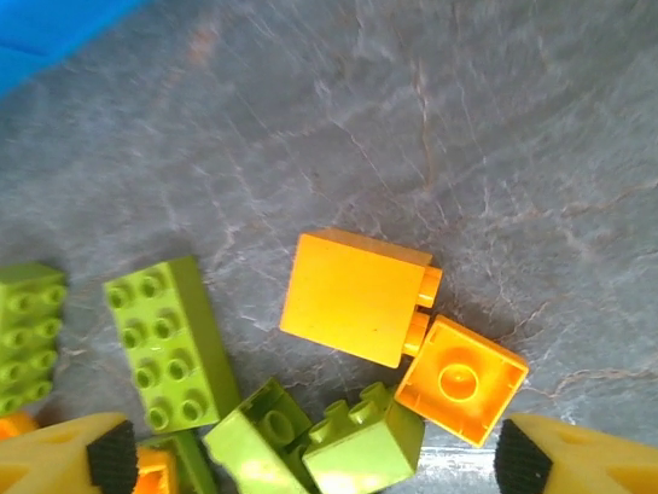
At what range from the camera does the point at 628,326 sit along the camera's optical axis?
0.488ft

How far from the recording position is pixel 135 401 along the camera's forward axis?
20.7 centimetres

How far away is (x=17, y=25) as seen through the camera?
0.495 feet

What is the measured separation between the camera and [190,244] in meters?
0.190

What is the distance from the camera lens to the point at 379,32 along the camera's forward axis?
6.36 inches

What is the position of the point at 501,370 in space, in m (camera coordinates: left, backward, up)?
(-0.054, -0.149, -0.039)

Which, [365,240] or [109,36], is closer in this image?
[365,240]

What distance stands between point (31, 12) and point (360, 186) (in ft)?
0.396

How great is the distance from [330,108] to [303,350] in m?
0.091

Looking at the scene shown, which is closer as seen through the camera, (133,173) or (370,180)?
(370,180)

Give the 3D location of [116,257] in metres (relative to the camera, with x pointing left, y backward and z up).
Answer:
(0.092, -0.202, -0.005)

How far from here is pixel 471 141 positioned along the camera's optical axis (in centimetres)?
15.7

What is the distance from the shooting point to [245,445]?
0.156m

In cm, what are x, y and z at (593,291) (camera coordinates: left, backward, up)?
(-8.4, -15.1, -1.4)

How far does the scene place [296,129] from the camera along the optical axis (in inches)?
6.81

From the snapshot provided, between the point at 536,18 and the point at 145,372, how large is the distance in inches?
7.20

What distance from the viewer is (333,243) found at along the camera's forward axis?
0.465 feet

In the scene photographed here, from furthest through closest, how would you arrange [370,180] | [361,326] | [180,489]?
[180,489] > [370,180] > [361,326]

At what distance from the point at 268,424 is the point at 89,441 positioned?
0.319 feet

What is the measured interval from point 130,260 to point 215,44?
0.095 metres

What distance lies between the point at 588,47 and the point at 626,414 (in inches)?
4.53

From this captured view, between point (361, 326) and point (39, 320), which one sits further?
point (39, 320)

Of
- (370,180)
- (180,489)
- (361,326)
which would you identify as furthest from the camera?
(180,489)
